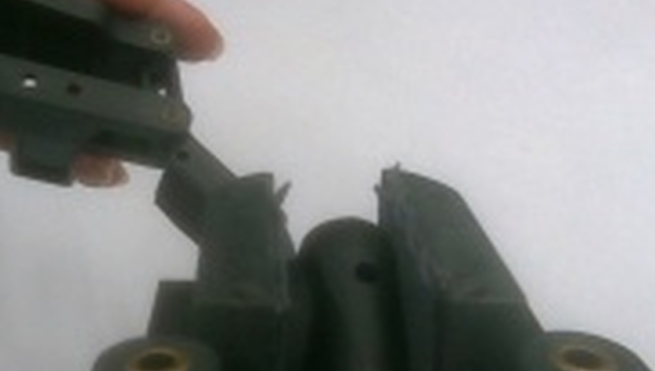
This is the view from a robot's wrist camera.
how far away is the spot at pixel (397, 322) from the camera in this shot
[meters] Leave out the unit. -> 0.094
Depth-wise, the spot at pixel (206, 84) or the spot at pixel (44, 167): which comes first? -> spot at pixel (44, 167)
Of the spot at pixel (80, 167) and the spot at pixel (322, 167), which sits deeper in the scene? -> spot at pixel (322, 167)
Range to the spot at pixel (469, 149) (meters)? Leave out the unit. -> 0.382
